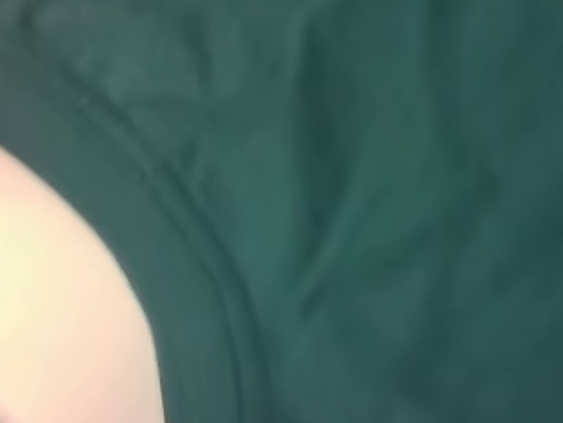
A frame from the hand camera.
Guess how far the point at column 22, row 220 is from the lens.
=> Somewhere near 12.1 in.
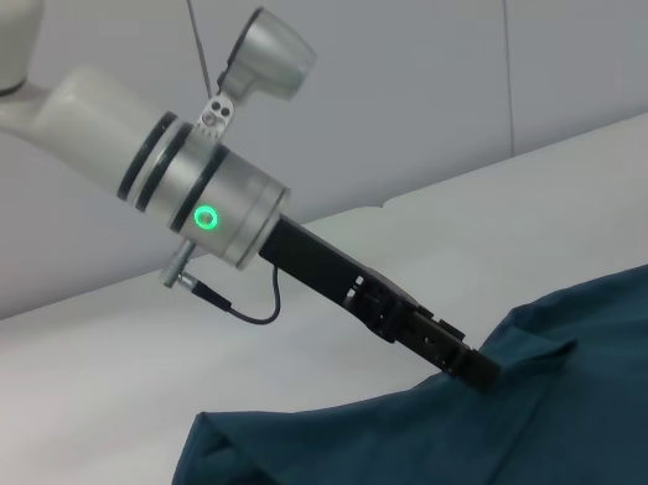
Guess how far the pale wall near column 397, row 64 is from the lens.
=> Somewhere near 33.8 in.
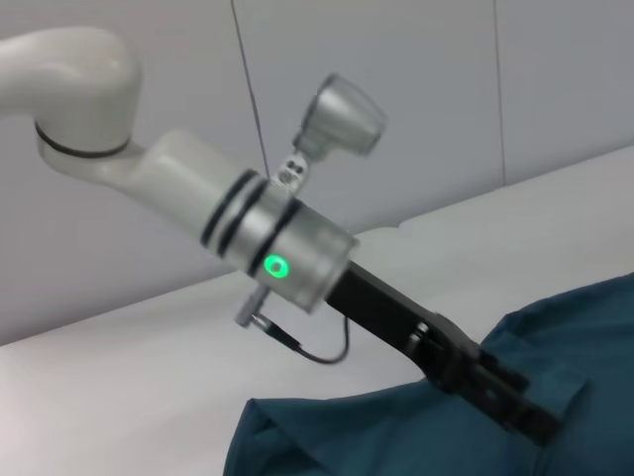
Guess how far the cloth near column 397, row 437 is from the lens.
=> Somewhere near 18.1 in.
